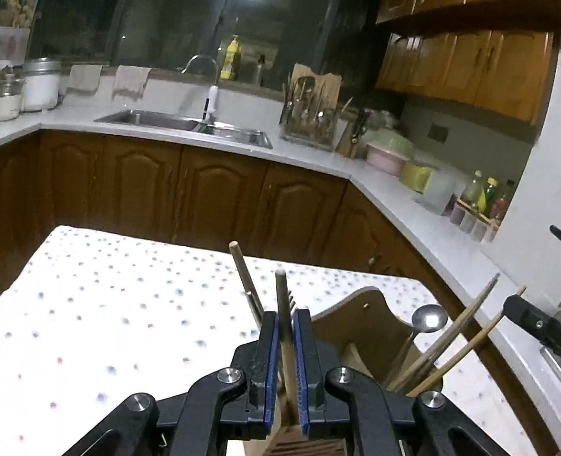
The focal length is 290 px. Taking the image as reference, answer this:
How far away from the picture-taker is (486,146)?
109.4cm

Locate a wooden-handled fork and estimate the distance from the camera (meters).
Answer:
(284,312), 0.122 meters

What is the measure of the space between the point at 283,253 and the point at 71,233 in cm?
103.0

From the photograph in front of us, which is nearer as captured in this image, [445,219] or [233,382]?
[233,382]

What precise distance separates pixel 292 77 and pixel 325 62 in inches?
16.25

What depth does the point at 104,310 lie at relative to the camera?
0.33 m

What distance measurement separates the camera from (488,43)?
0.76 meters

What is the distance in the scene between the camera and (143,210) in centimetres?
119.0

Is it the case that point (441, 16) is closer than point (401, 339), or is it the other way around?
point (401, 339)

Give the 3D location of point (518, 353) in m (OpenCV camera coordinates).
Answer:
(0.435, 0.221, 0.369)

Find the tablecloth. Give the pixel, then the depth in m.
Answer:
[105, 303], 0.338 m

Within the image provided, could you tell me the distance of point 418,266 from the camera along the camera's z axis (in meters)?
0.73

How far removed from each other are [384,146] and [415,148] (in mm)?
254

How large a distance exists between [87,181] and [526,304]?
4.616 ft

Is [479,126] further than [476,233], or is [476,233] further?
[479,126]

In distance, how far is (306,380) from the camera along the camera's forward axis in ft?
0.24

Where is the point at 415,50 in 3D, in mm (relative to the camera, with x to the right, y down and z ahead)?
(715, -956, 1249)

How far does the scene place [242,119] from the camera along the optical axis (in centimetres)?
157.6

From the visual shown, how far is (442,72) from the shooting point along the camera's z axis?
104.4cm
